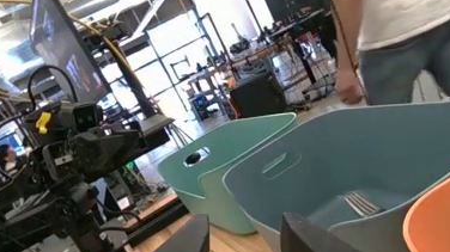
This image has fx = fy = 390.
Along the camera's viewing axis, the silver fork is 48.9 cm out.
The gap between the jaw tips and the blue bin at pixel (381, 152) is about 39.7 cm.
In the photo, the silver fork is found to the right of the gripper.
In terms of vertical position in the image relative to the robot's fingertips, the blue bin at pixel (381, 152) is further up.
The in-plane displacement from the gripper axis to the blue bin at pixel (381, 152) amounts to 18.8 cm to the right and 9.5 cm down.
